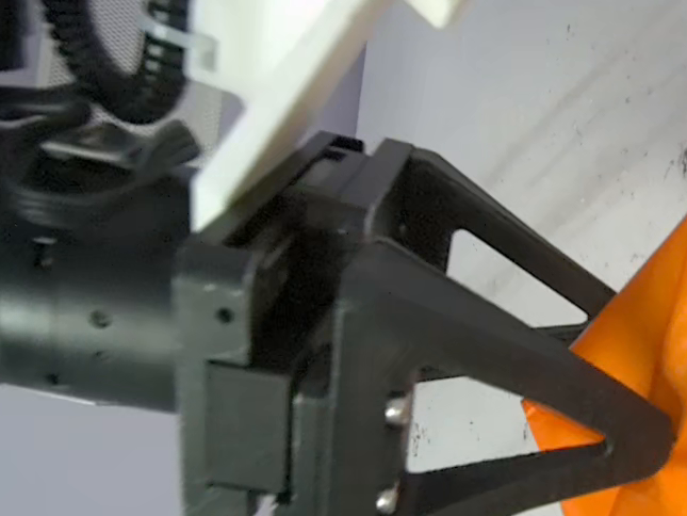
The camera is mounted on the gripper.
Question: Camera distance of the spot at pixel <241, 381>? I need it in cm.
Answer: That's 14.7cm.

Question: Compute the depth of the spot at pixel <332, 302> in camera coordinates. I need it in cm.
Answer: Maybe 16.4cm.

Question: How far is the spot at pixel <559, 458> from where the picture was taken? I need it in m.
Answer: Somewhere near 0.156m.

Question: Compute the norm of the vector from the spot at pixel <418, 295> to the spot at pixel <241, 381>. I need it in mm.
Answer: They're about 36mm apart.

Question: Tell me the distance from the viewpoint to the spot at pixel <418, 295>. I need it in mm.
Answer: Approximately 143mm.

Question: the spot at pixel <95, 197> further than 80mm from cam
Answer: yes

